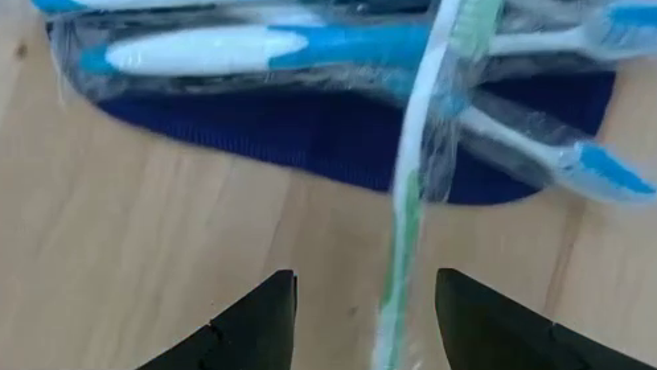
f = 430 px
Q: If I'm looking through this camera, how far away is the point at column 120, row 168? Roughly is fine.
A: About 14 cm from the camera.
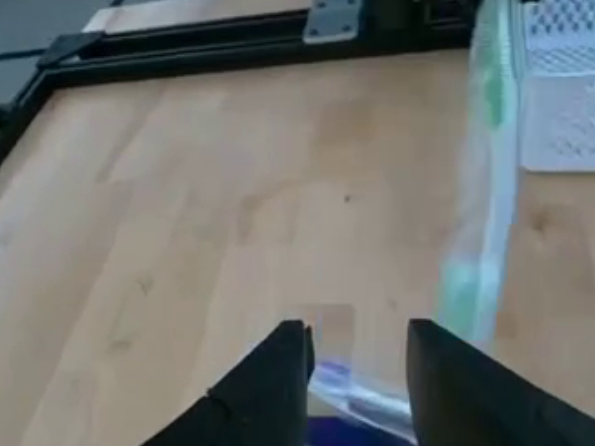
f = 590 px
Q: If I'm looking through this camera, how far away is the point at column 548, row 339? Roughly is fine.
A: About 32 cm from the camera.
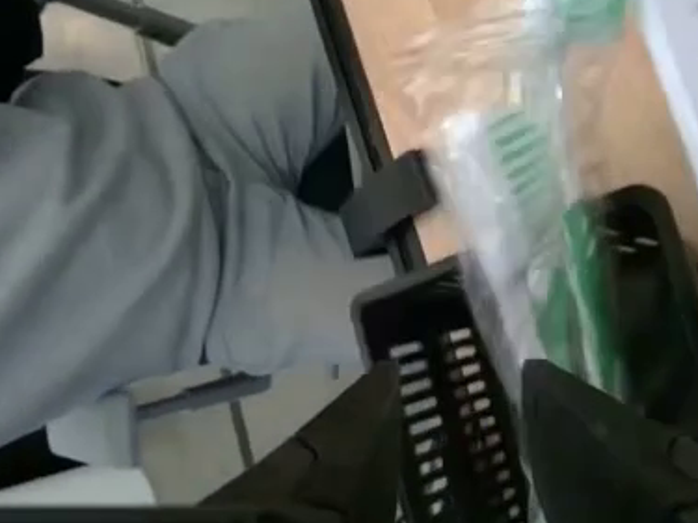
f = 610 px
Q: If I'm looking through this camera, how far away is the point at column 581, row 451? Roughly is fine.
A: About 8 cm from the camera.
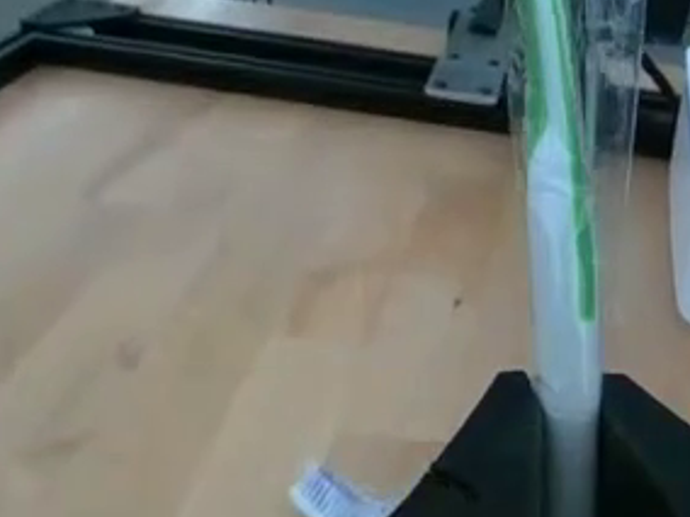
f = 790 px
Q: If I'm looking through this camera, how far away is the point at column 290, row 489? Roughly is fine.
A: About 30 cm from the camera.
